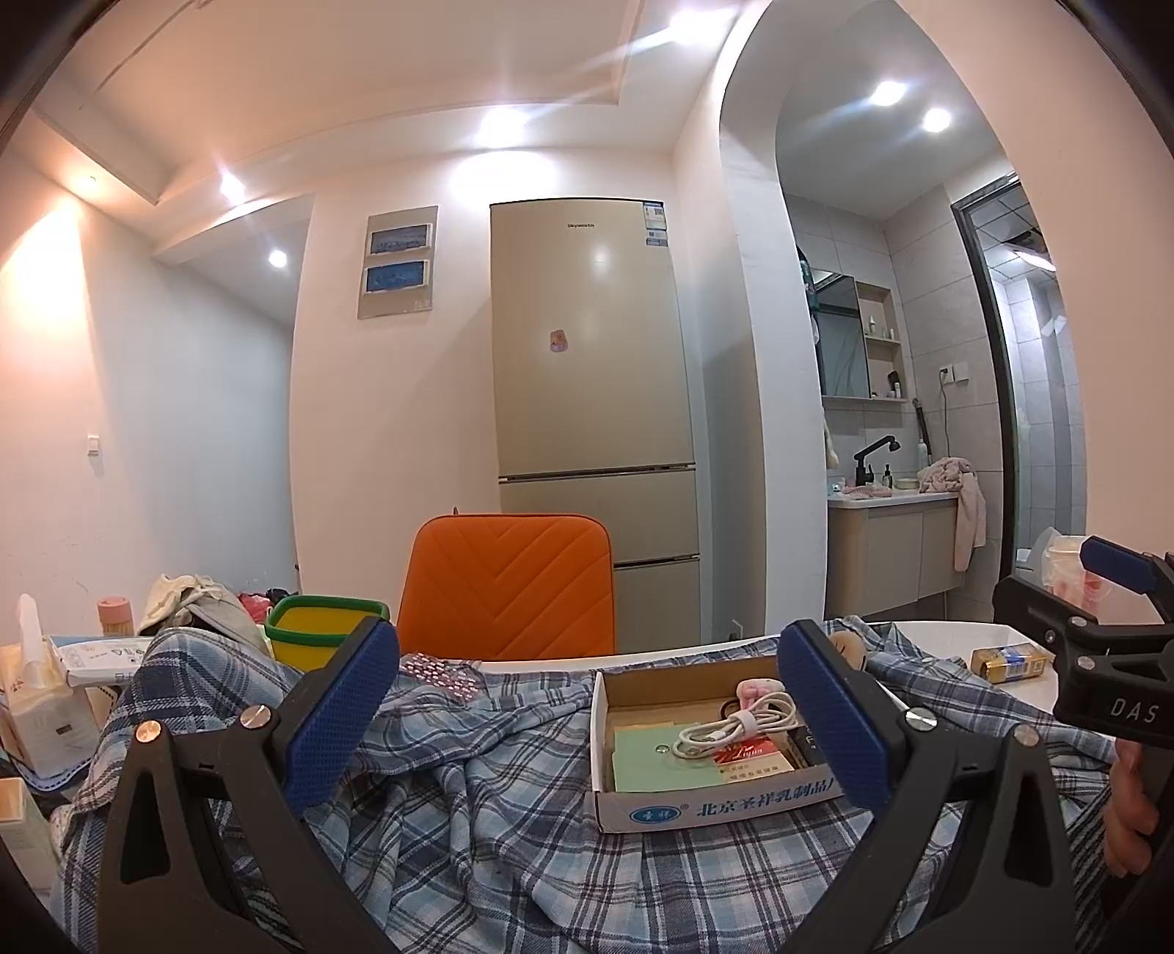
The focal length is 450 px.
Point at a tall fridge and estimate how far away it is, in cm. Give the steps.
Pixel: (588, 349)
Endpoints: (497, 431), (689, 420)
Apparent size = √((689 - 497)² + (431 - 420)²) = 192 px
Physical size ≈ 51.1 cm
Depth = focal length × physical size / apparent size = 450 × 51.1 / 192 = 119.8 cm
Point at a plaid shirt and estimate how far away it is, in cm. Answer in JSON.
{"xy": [454, 826], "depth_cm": 21.0}
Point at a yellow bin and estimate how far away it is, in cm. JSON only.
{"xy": [303, 617], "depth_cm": 43.8}
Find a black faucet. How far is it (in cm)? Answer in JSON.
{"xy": [894, 445], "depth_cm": 158.6}
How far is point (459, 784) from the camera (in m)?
0.254
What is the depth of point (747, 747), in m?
0.278
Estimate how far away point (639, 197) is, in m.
1.670
